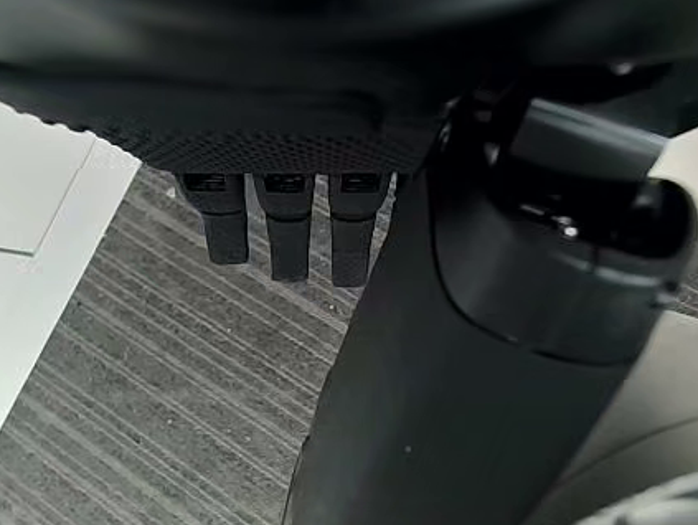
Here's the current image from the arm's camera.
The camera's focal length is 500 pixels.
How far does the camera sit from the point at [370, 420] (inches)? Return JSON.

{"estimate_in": 3.3}

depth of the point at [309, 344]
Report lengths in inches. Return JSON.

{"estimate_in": 22.5}

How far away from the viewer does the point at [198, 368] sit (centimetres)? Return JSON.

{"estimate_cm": 59.1}

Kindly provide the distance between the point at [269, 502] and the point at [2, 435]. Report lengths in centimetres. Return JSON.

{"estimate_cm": 36.9}

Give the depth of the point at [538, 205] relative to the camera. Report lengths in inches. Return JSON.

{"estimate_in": 2.3}

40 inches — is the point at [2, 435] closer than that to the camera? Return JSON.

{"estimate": true}

